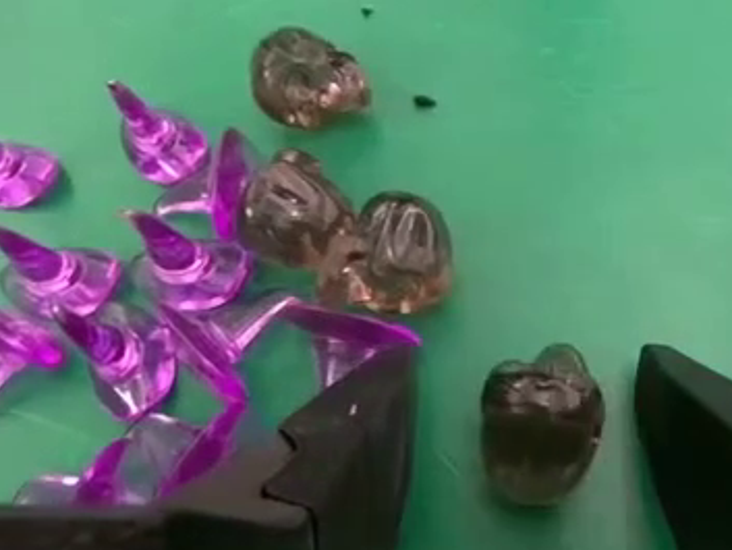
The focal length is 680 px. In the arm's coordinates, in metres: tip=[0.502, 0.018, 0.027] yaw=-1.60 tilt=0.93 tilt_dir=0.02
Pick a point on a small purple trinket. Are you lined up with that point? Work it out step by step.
Small purple trinket: pixel (7, 171)
Where the gripper would land, going straight down: (531, 372)
Gap right in the image ≈ -0.106 m
Gap up in the image ≈ 0.047 m
Image right, in the arm's axes = (cos(yaw), sin(yaw)) = (cos(-1.60), sin(-1.60)) = (-0.029, -1.000)
Image up, in the arm's axes = (-sin(yaw), cos(yaw)) = (1.000, -0.029)
Move = gap right × image right + gap up × image up = -0.106 × (-0.029, -1.000) + 0.047 × (1.000, -0.029) = (0.050, 0.105) m
New position = tip + move = (0.502, 0.018) + (0.050, 0.105) = (0.552, 0.123) m
Distance to move = √(0.050² + 0.105²) = 0.116 m
Lined up (within 0.02 m)? 0.116 ≥ 0.02, so no
